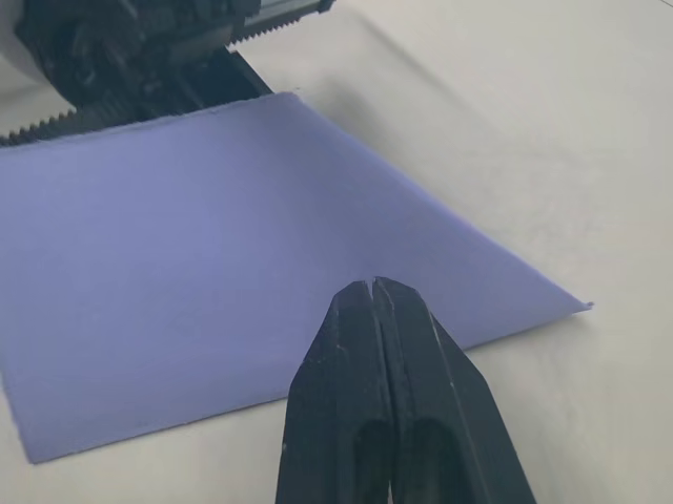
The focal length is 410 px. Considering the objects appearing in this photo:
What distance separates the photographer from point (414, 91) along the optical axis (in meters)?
0.173

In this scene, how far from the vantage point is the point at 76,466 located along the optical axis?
8.1cm

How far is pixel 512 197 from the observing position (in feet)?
0.466

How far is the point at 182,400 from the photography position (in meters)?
0.089

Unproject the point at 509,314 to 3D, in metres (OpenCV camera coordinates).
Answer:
(0.043, 0.016, 0.102)

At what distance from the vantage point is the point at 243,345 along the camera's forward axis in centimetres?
9.4

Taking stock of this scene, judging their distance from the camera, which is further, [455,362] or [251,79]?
[251,79]

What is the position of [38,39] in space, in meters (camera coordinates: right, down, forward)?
(-0.080, -0.056, 0.108)

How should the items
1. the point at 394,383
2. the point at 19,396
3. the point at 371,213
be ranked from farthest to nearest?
the point at 371,213, the point at 19,396, the point at 394,383

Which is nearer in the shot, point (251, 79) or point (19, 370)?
point (19, 370)

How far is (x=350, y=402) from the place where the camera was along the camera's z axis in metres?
0.058

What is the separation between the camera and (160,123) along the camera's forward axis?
0.426ft

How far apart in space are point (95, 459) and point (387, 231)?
8.5cm

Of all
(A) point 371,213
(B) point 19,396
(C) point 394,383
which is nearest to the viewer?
(C) point 394,383

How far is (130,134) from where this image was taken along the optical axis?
0.119m

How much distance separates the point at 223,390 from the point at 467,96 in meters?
0.149

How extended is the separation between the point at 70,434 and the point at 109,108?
0.295ft

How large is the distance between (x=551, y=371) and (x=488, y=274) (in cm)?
2.9

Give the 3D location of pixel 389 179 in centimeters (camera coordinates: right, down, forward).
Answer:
(1.7, -2.2, 13.0)

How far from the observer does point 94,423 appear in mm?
85

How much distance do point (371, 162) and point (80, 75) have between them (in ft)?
0.291

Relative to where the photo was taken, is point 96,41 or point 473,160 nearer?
point 96,41

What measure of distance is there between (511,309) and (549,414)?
26mm
